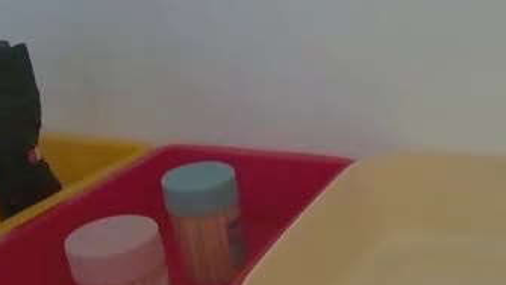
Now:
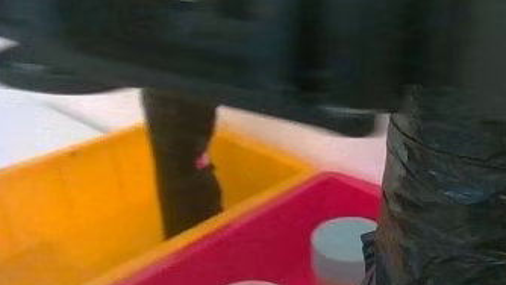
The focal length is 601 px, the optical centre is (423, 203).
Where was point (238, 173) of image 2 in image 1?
[73, 166]
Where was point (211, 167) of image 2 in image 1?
[44, 163]
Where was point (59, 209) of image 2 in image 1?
out of view
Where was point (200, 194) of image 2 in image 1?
[39, 188]
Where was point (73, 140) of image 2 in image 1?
out of view
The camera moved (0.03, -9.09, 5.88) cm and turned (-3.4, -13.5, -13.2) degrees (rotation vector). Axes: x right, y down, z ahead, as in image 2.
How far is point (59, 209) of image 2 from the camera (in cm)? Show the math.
Same point in image 1: out of view, so can't triangulate
Estimated depth ~ 47.7 cm
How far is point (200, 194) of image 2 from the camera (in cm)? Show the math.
Same point in image 1: (39, 188)
Lens distortion: small
Corrected for the turn = (39, 188) rotated by (3.4, 13.5, 13.2) degrees = (228, 92)
Shift in y = 92 - 194 = -102 px
Pixels from centre = 92 - 203 = -111 px
Depth = (focal length * move down - pixels from centre * move ahead) / shift = (601 * (-9.09) - (-111) * 5.88) / (-102) = (-5463.09 - (-652.68)) / (-102) = -4810.41 / (-102) = 47.2 cm
